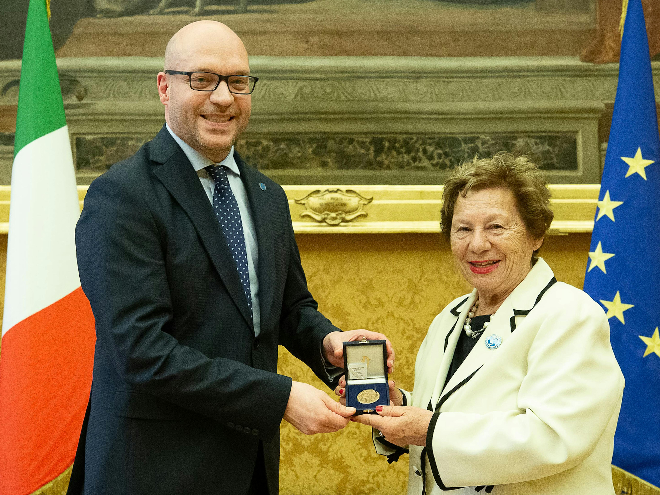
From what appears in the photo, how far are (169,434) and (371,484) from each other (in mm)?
2377

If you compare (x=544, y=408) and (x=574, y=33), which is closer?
(x=544, y=408)

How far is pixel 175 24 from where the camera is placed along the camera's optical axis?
3.97m

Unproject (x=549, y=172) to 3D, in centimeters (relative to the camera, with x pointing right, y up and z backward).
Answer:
(118, 40, -396)

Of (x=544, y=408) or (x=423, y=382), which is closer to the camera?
(x=544, y=408)

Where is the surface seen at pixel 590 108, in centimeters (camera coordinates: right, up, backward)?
(139, 74, -393)

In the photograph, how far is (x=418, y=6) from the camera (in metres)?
3.98

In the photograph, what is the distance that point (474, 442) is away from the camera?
1.73m

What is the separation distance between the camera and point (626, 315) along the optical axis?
10.1 ft

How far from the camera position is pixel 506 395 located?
1.80 metres

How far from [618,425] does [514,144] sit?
1.61m

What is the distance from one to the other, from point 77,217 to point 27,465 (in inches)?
42.5

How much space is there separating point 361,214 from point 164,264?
216 cm

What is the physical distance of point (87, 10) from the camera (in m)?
3.97

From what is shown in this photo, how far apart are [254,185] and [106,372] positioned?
0.67 meters

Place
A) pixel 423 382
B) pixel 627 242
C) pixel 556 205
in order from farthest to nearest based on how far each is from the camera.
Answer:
pixel 556 205
pixel 627 242
pixel 423 382

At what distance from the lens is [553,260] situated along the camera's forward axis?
156 inches

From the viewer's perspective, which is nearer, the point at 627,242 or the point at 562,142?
the point at 627,242

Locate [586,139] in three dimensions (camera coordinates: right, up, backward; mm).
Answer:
(1369, 574, -3932)

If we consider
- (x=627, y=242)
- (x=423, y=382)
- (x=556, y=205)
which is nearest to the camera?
(x=423, y=382)

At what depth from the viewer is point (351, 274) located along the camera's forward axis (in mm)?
4060

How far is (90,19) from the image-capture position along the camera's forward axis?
397 cm

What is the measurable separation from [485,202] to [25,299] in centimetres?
208
